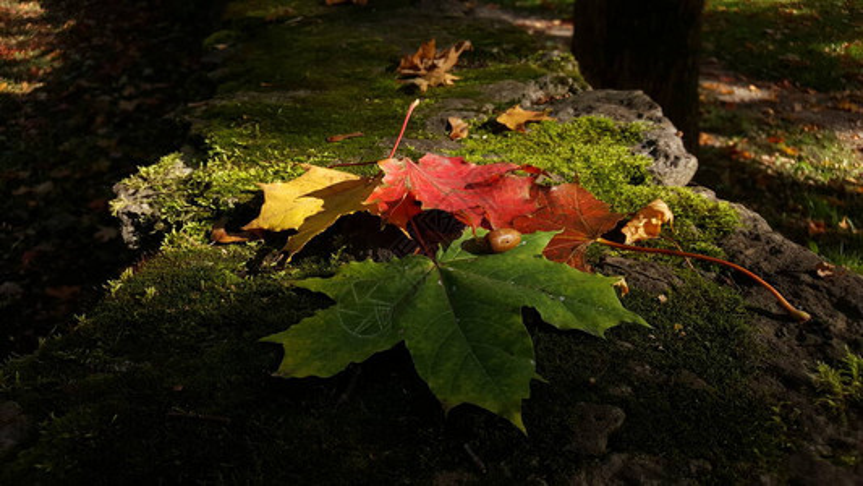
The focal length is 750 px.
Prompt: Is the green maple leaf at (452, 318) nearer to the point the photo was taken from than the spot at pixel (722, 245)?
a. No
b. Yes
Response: b. Yes

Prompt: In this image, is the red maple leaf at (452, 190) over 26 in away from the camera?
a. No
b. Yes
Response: a. No

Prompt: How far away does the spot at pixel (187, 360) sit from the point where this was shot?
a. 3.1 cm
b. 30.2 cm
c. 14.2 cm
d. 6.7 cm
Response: b. 30.2 cm

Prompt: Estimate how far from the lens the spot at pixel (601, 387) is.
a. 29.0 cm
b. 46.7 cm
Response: a. 29.0 cm

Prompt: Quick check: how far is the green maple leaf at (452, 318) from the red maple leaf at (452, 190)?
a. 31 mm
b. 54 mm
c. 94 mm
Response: c. 94 mm

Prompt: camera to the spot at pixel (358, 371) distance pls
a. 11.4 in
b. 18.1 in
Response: a. 11.4 in

